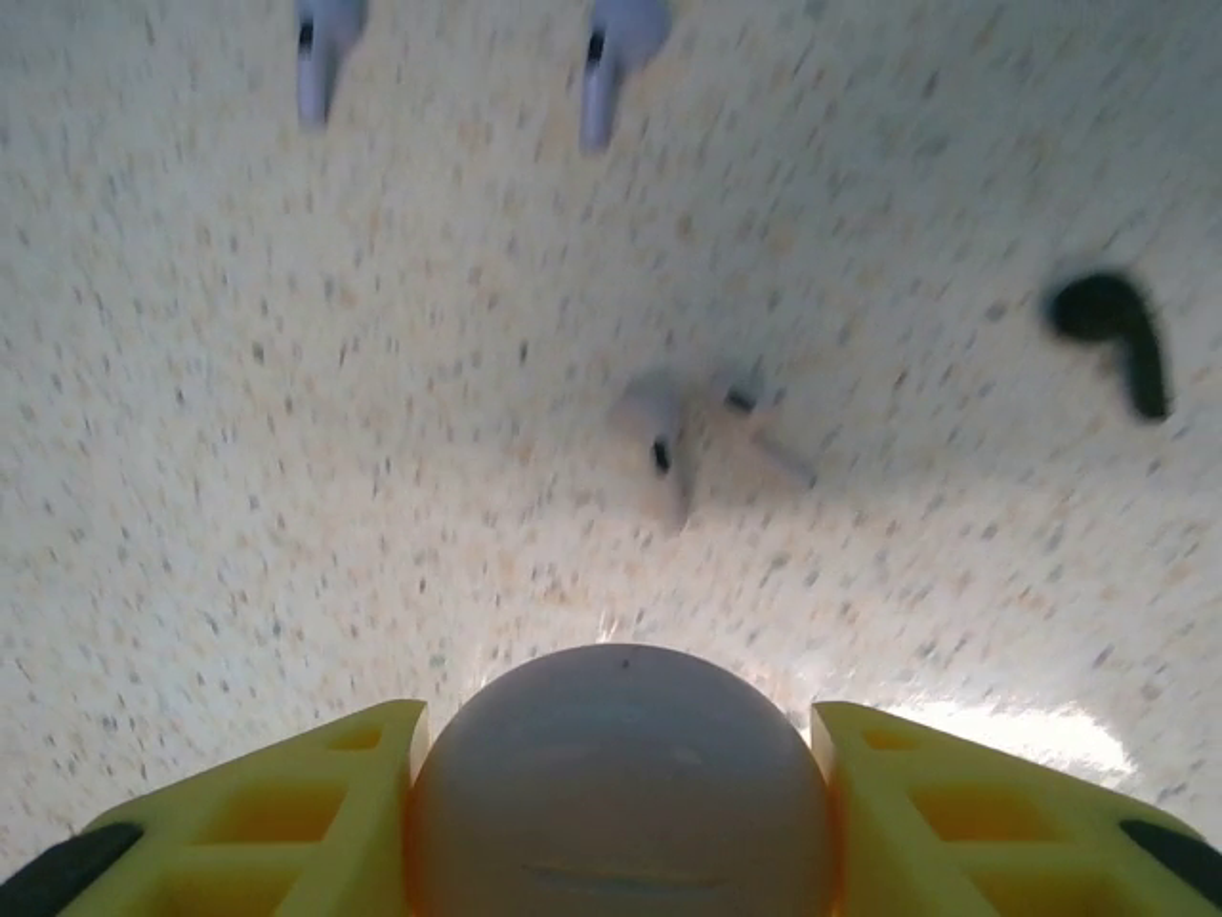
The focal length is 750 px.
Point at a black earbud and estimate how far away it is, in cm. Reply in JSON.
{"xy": [1117, 325], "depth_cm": 14.4}
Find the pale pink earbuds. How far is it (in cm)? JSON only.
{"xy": [659, 430], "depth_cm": 17.2}
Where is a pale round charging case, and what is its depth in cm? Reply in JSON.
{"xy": [621, 822], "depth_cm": 7.6}
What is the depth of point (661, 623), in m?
0.179
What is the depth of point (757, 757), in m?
0.078
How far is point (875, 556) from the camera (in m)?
0.166
